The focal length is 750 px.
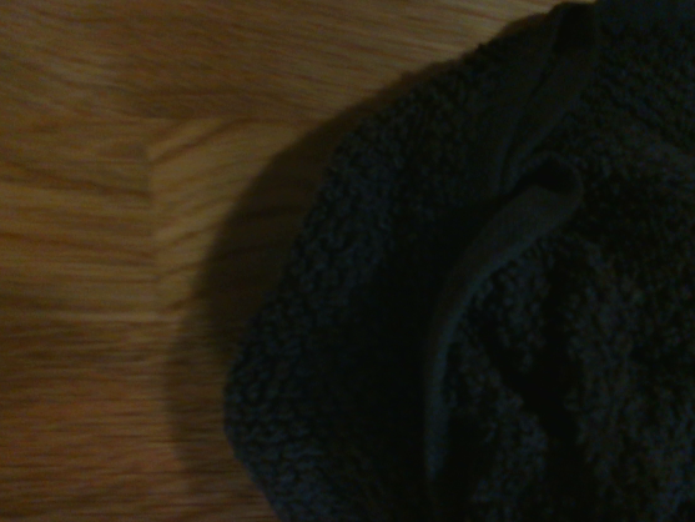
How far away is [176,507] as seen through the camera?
7.11 inches

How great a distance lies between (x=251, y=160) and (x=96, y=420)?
0.073 meters

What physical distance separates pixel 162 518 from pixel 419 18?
14.1cm

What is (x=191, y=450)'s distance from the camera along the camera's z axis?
18.2cm

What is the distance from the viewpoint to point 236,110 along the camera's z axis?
19.0cm

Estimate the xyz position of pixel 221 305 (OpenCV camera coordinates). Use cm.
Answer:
(-3.1, 1.1, 18.6)

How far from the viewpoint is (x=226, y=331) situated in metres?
0.186

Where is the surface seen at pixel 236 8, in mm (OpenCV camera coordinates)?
(-28, -64, 192)

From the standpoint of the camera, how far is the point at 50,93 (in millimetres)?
183

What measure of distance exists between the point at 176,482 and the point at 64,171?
80mm

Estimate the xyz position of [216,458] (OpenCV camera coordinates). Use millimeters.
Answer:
(-32, 48, 183)

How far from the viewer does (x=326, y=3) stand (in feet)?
0.644

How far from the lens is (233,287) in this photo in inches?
7.35

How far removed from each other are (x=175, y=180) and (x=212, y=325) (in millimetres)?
37

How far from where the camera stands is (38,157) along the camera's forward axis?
0.182m

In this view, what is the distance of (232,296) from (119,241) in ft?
0.100

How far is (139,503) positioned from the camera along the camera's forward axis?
179 millimetres

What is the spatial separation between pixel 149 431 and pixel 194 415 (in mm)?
11
